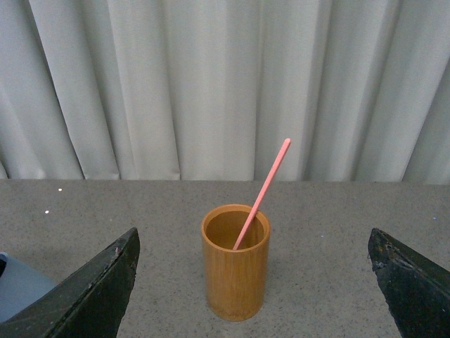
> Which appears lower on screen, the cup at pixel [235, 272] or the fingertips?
The cup at pixel [235, 272]
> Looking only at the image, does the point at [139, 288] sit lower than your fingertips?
Yes
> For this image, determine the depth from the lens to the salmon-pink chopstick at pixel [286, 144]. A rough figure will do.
Approximately 320mm
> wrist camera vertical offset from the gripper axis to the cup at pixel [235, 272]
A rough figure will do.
Down 180mm
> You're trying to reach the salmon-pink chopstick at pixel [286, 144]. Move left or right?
Right
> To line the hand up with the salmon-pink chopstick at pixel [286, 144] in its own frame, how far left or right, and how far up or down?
Right 61mm; down 63mm
